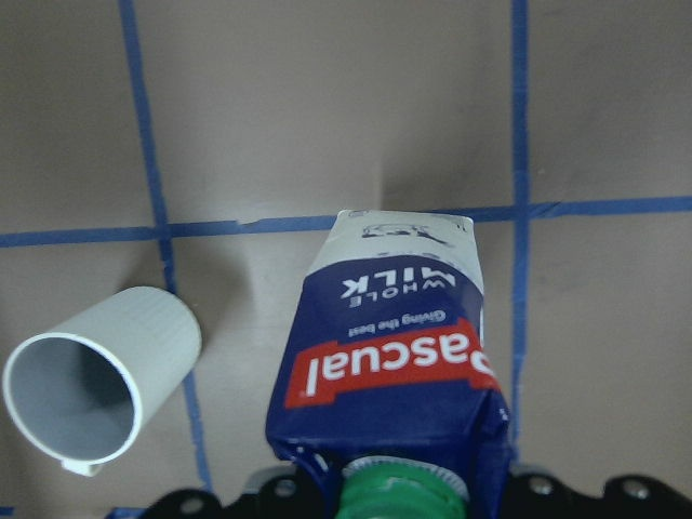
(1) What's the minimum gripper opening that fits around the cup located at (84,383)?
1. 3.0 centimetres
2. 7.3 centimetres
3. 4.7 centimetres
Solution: 2.
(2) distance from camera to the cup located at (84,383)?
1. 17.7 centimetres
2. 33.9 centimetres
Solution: 2.
